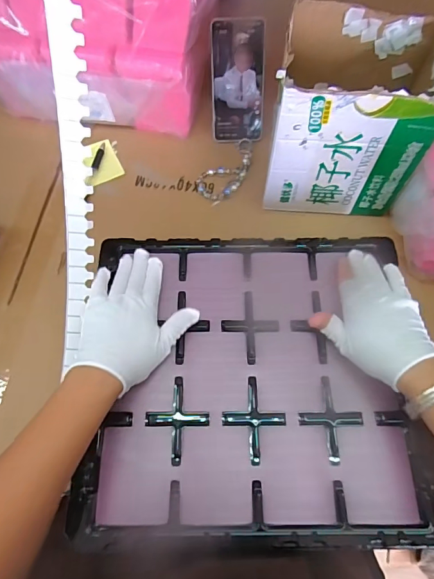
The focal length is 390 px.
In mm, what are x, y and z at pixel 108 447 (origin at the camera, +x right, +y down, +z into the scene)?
(-114, 166, 415)

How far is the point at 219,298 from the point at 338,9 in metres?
0.36

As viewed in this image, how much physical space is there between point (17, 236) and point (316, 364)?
1.467 ft

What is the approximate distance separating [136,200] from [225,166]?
149 millimetres

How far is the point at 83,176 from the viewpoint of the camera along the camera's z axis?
420 millimetres

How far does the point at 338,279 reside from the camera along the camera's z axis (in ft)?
1.59

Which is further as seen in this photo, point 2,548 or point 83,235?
point 83,235

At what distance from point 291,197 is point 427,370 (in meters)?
0.29

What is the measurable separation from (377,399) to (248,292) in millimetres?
190

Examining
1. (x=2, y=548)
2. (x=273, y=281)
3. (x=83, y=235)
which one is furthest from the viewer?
(x=273, y=281)

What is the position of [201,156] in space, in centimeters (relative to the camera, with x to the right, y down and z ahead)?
(-2.4, -21.2, 62.9)

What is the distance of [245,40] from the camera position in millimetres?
557

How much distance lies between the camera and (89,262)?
1.520ft

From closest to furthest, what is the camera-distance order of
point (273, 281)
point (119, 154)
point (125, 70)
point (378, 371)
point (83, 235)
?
point (378, 371)
point (83, 235)
point (273, 281)
point (125, 70)
point (119, 154)

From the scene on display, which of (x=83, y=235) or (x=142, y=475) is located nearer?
(x=142, y=475)

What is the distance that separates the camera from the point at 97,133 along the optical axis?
643 mm

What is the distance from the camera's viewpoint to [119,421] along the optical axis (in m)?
0.42

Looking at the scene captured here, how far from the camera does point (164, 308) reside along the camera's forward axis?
0.47 m

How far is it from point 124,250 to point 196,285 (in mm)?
102

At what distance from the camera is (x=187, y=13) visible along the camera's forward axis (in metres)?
0.48

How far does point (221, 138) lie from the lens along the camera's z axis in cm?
63.4

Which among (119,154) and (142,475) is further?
(119,154)

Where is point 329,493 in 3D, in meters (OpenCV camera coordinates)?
(0.113, 0.204, 0.395)
